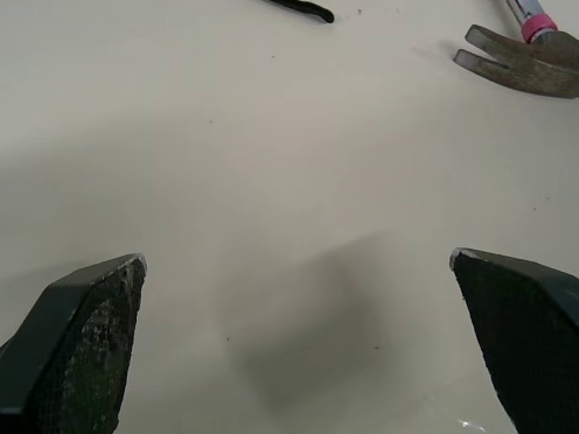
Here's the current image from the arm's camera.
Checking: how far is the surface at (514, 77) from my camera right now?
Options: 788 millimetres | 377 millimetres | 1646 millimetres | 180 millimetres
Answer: 180 millimetres
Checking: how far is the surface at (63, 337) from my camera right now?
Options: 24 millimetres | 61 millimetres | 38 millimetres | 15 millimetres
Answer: 61 millimetres
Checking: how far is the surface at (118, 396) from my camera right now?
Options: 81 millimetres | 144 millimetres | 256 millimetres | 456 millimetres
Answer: 81 millimetres
